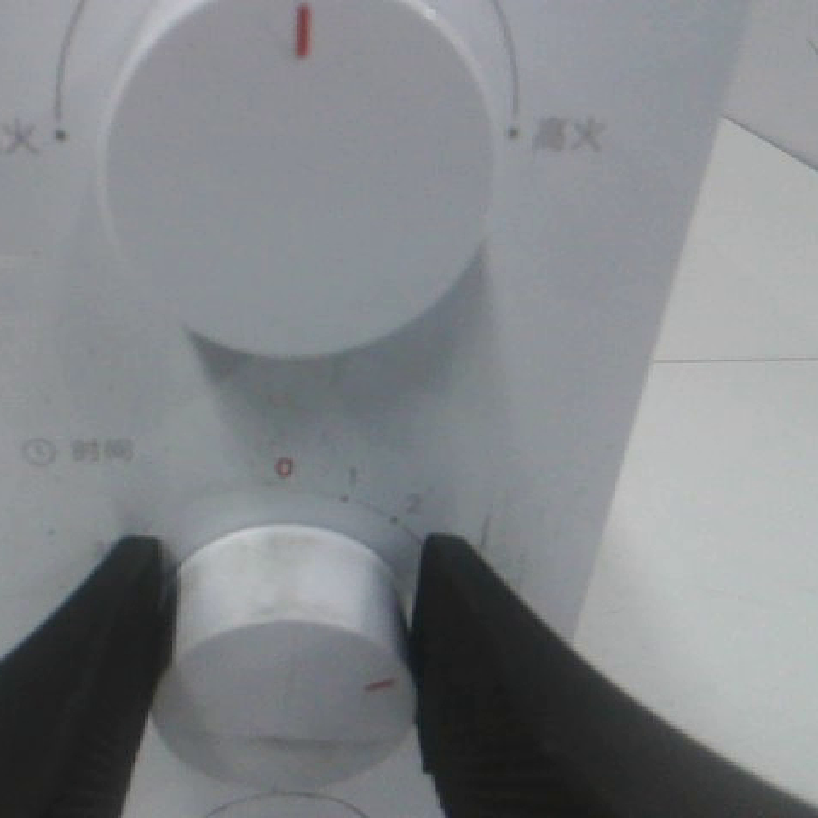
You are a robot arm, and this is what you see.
1. What is the current distance between the fingertips and the smaller silvery knob near [285, 672]? In inches, please. Reply in plain English.
The gap between the jaw tips and the smaller silvery knob near [285, 672] is about 0.5 in.
2. What planar nudge makes the fingers point straight at the larger white knob near [297, 169]? In inches, please. Reply in plain English.
To center the larger white knob near [297, 169] on the tool axis, the gripper moves 0.0 in right and 2.5 in up.
